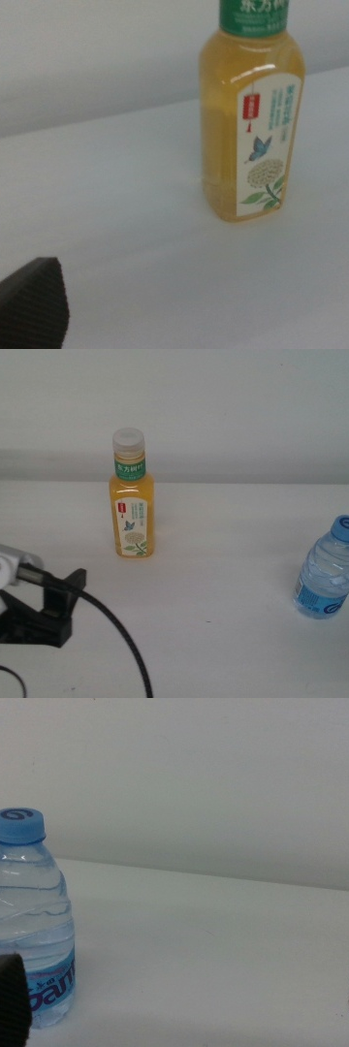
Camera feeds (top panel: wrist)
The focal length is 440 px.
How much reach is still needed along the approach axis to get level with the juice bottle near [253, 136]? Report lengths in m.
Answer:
Roughly 0.175 m ahead of the tips.
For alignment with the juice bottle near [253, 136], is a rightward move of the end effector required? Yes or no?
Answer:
Yes.
